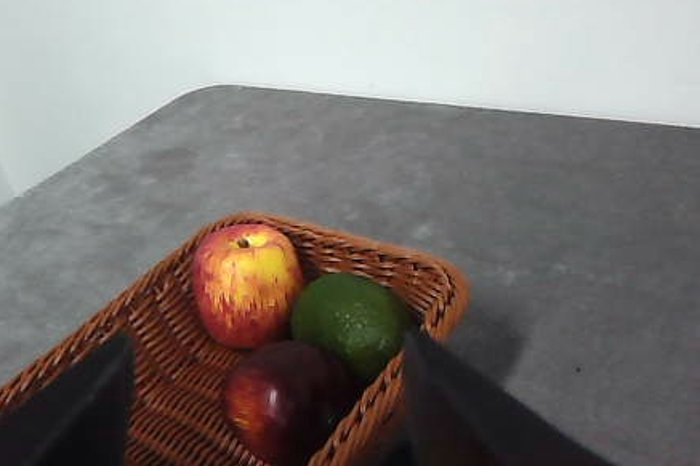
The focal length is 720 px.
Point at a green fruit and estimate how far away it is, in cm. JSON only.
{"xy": [345, 313], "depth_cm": 38.4}
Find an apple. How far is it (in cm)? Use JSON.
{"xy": [289, 393], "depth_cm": 34.3}
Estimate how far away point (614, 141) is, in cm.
58.5
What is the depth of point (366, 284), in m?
0.399
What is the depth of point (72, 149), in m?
1.214
